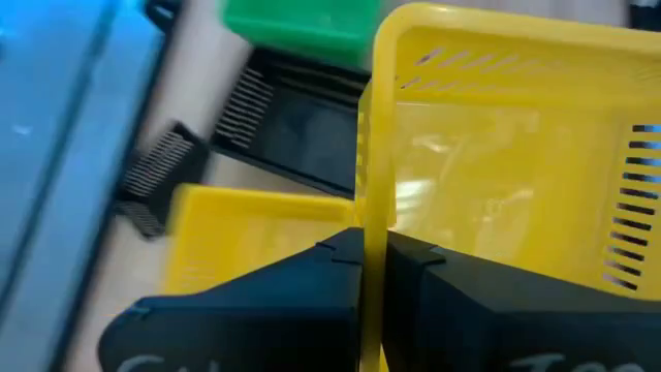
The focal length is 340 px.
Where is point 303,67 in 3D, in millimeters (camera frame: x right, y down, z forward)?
(-31, -124, 338)

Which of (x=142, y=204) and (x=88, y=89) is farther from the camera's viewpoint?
(x=88, y=89)

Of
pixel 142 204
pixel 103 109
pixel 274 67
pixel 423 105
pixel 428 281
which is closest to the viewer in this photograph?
pixel 428 281

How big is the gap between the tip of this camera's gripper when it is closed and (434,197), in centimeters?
6.5

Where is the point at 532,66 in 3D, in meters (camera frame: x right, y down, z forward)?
(0.068, -0.042, 0.113)

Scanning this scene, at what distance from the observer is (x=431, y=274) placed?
61 mm

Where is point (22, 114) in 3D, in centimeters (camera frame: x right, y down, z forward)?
(-156.4, -38.0, 166.3)

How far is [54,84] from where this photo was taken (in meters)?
1.679

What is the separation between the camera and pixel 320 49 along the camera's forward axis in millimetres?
322

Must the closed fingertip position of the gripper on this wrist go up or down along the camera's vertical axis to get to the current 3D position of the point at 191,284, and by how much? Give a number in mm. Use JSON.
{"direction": "down", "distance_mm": 66}

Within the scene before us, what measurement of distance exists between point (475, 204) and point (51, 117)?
2.119m

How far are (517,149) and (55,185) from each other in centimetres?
195.4

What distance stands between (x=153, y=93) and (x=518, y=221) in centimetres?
61.7

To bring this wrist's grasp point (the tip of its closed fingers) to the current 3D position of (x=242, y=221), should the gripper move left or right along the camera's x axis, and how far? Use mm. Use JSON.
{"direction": "left", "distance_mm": 98}

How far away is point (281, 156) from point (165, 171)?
0.283 meters

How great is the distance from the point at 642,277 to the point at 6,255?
2128 mm

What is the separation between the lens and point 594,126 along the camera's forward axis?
15.9cm

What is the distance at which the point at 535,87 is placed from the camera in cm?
13.7

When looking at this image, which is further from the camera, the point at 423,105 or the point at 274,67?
the point at 274,67

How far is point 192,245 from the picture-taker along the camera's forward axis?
298mm

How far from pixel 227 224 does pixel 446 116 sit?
0.239 m

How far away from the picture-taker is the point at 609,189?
164 mm

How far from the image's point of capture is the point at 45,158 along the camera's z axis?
1.595 metres

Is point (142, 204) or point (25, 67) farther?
point (25, 67)

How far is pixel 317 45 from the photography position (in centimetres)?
31.9

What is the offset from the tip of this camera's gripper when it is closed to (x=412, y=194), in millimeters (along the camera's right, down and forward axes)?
(28, -17, 50)

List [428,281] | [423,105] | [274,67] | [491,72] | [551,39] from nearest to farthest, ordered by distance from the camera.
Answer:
[428,281]
[551,39]
[491,72]
[423,105]
[274,67]
